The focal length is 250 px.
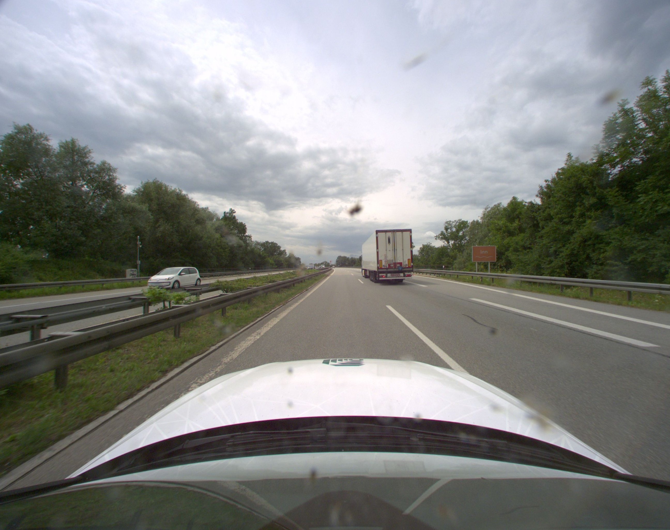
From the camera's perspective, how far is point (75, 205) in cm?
2420

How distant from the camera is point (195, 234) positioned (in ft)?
118

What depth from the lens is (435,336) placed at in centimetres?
539

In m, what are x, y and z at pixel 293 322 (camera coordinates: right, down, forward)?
(-1.32, 1.65, 7.17)

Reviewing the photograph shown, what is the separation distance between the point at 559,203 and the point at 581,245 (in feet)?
10.1

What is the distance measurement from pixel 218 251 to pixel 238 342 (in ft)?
143

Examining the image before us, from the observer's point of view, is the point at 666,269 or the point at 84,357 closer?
the point at 84,357

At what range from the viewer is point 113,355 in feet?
13.1

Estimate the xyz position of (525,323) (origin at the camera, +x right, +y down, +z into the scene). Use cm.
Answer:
(472, 151, 637)

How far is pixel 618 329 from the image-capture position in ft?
18.5

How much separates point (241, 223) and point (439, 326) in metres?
81.0

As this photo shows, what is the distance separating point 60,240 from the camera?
22.7 m

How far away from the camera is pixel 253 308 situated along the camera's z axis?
8.80m

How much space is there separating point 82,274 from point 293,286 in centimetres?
2110

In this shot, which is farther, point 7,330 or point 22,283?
point 22,283

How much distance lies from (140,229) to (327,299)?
107 feet

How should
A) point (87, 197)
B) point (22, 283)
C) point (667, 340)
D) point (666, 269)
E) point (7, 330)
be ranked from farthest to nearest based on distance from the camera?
point (87, 197) → point (22, 283) → point (666, 269) → point (667, 340) → point (7, 330)

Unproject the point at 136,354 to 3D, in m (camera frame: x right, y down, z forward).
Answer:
(-3.36, 1.48, 4.14)

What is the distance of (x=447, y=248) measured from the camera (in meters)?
76.0

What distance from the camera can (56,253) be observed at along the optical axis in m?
22.6

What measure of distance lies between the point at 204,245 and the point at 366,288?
29.4m

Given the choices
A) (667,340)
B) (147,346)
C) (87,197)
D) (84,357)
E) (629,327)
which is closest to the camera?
(84,357)

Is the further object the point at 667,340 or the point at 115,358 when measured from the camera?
the point at 667,340
